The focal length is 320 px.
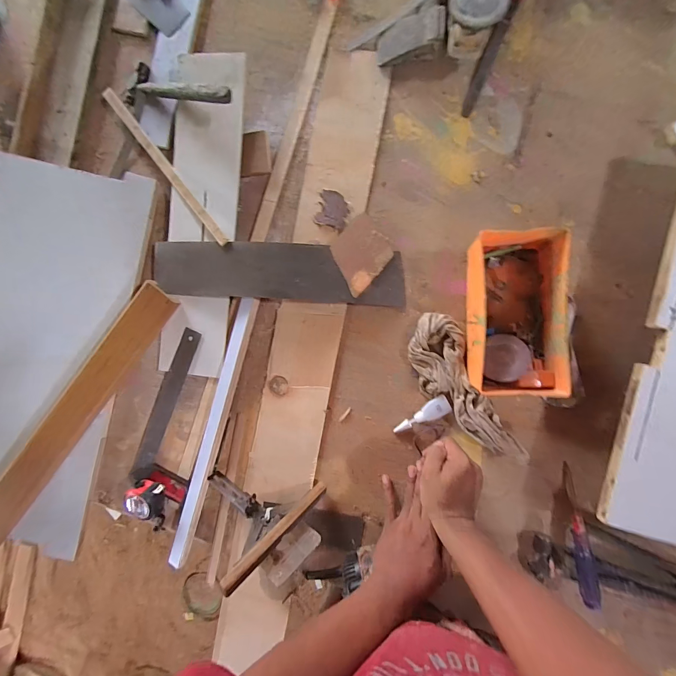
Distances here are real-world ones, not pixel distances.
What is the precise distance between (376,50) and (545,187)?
374mm

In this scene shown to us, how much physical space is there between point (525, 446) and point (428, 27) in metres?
0.709

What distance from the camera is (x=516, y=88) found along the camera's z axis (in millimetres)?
541

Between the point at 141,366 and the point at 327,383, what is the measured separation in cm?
34.9

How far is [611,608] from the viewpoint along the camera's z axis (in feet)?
1.698

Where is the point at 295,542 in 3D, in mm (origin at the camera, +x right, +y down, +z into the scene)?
(-65, 313, 496)

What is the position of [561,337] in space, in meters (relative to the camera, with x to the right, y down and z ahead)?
(0.320, 0.000, 0.464)

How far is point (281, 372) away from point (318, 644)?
365mm

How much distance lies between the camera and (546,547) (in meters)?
0.509

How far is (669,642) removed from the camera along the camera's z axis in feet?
1.626

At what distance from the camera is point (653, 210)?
494 millimetres

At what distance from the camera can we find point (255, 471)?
0.602 meters

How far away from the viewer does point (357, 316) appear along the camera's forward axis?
569 mm

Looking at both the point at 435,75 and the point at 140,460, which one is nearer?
the point at 435,75

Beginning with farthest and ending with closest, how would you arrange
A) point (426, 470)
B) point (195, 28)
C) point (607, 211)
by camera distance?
1. point (195, 28)
2. point (607, 211)
3. point (426, 470)

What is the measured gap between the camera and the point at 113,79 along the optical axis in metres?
0.619

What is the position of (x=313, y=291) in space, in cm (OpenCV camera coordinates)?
(-4.3, -8.2, 57.2)

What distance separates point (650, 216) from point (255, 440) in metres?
0.738

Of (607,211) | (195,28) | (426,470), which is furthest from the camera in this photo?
(195,28)

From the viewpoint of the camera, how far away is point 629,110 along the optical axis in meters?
0.520

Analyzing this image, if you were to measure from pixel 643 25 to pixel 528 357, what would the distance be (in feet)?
1.860

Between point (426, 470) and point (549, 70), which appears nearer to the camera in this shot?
point (426, 470)
